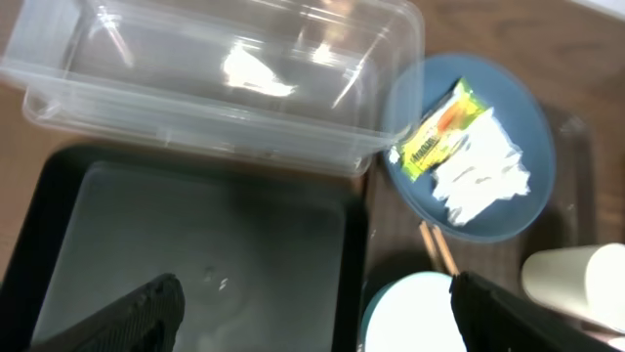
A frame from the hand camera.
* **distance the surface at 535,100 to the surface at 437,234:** 24.7 cm.
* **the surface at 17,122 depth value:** 28.3 cm.
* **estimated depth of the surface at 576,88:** 44.8 cm.
